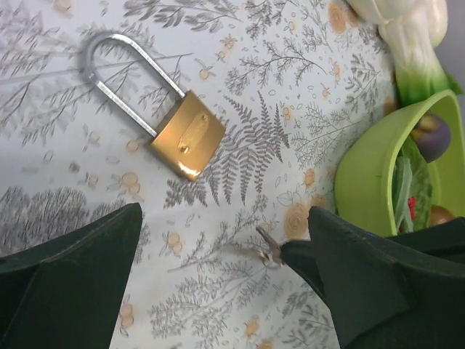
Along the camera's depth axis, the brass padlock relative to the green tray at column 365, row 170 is closer.
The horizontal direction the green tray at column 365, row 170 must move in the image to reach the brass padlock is left.
